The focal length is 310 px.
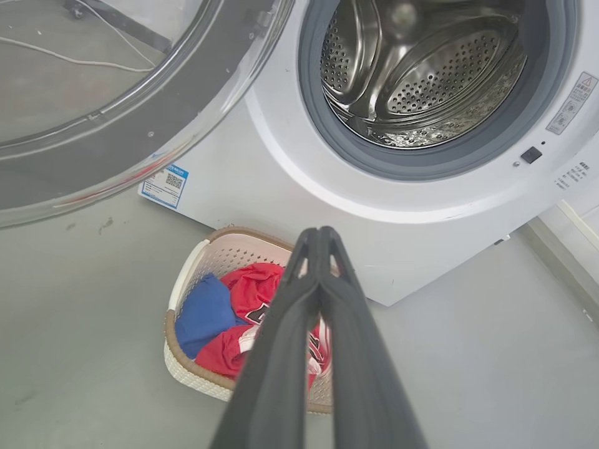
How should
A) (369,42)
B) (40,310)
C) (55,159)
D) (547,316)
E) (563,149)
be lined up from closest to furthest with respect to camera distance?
(55,159)
(563,149)
(40,310)
(369,42)
(547,316)

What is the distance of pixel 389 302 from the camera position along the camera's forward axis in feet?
2.400

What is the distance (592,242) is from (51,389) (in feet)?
6.569

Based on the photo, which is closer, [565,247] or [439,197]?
[439,197]

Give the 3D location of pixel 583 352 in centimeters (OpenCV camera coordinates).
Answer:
(112.1, 51.3, 107.6)

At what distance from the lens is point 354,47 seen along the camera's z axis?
0.706 m

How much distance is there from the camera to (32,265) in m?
0.503

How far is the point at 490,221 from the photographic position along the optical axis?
49.8 centimetres

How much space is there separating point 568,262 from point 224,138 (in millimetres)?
1809

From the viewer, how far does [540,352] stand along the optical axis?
0.955m

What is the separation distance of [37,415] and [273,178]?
44.2 centimetres

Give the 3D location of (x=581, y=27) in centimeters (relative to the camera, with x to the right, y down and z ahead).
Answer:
(32.6, -23.0, 30.2)

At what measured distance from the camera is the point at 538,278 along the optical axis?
1280 millimetres

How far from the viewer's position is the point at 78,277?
0.520 meters

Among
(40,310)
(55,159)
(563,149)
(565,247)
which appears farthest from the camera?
(565,247)

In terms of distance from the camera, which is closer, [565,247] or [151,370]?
[151,370]

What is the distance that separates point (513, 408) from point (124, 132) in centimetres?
104.5

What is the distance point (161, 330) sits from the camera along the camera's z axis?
0.522 meters

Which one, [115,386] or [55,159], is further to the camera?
[115,386]

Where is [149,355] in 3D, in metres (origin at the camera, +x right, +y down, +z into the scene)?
(-0.230, 0.201, 0.497)

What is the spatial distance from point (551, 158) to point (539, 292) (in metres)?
1.106

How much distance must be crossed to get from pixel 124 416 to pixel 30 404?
11.2 cm

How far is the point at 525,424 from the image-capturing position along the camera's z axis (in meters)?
0.742
